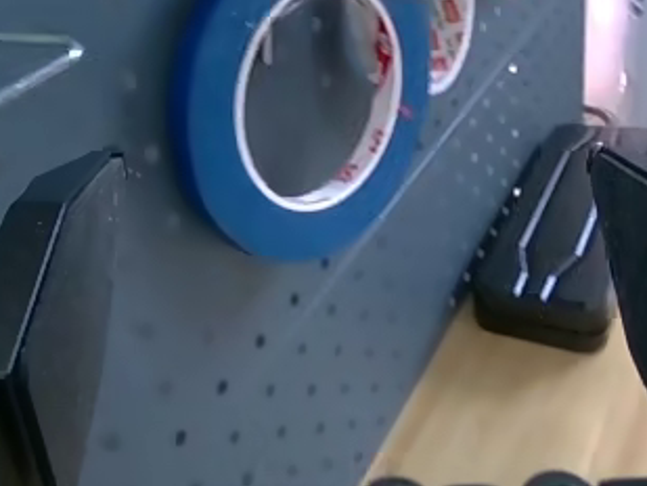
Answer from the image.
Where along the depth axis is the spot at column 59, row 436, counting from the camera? Roughly 9.5 cm
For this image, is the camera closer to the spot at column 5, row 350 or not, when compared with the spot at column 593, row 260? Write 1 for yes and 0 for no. 1
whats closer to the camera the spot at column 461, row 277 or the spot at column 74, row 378 The spot at column 74, row 378
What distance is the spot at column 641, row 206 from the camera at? Roughly 11.4 cm
